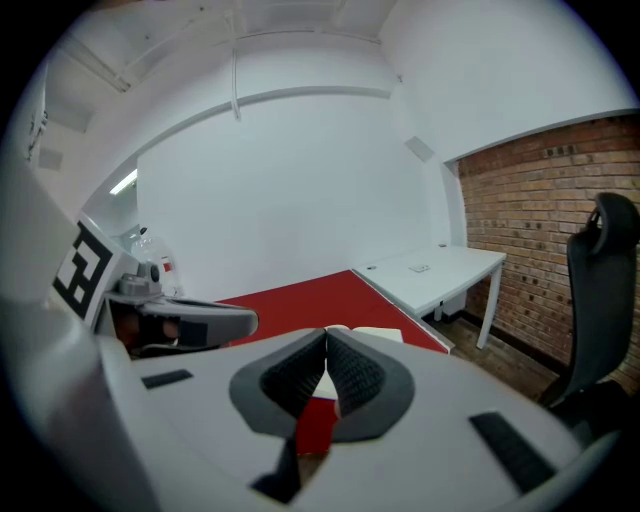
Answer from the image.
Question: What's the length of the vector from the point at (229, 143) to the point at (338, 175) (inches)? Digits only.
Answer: 31.6

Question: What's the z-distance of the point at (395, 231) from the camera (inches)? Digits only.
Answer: 42.1

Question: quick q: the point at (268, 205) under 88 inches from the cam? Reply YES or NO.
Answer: YES

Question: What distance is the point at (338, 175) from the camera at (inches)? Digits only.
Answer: 37.7

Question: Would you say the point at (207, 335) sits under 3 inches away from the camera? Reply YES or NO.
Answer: NO

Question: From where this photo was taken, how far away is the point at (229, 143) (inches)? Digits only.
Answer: 31.9

